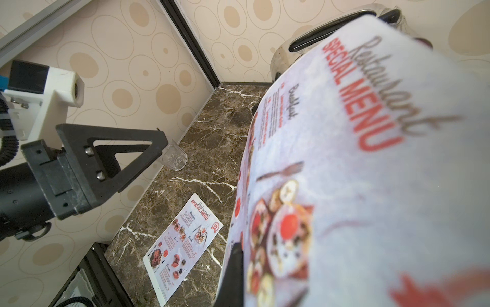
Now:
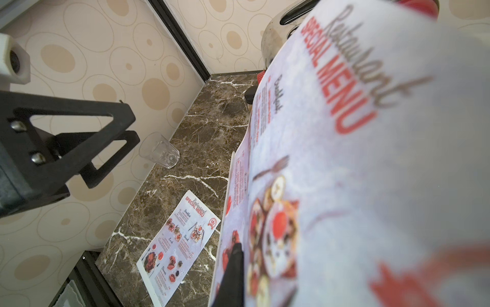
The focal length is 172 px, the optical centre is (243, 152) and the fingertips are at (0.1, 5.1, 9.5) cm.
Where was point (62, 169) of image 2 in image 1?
[116, 184]
